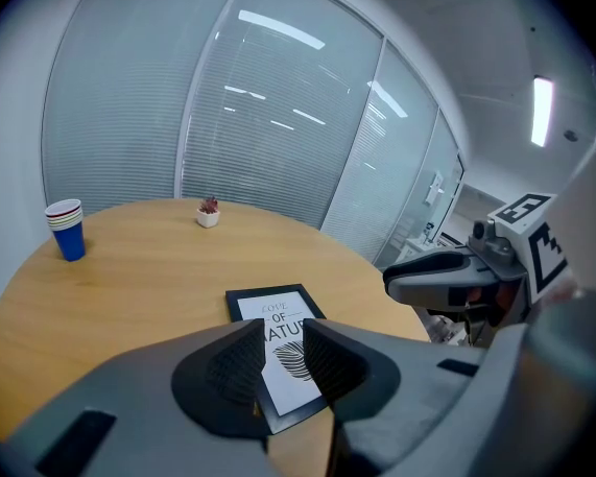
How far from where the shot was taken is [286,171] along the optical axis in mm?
1011

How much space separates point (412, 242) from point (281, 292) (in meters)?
1.569

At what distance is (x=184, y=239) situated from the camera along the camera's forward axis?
331 mm

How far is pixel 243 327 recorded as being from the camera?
0.082 m

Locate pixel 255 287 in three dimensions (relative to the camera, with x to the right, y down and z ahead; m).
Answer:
(-0.080, 0.093, 0.281)

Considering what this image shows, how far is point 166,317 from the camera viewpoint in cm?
16.0

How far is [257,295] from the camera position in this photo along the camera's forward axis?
0.831 ft

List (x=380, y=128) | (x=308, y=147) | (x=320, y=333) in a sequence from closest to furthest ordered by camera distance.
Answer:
(x=320, y=333) → (x=308, y=147) → (x=380, y=128)

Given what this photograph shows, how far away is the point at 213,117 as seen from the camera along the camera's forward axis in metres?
0.670

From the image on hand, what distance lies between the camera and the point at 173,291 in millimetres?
201

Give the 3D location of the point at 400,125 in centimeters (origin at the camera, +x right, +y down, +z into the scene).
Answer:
(97.4, -105.7, 117.7)

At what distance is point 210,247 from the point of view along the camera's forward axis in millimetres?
341

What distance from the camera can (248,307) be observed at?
22.8 cm

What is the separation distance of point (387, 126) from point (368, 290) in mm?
1463

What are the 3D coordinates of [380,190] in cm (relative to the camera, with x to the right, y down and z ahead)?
(82.1, -47.8, 145.5)

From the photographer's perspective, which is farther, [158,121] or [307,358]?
[158,121]

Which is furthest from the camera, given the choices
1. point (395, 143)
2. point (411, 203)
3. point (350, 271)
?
point (411, 203)

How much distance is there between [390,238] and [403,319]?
1.921m

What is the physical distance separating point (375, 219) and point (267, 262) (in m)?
1.581

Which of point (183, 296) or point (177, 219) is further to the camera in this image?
point (177, 219)

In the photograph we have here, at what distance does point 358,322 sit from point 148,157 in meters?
1.166

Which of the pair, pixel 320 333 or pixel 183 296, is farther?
pixel 183 296

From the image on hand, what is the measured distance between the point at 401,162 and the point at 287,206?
50.85 inches
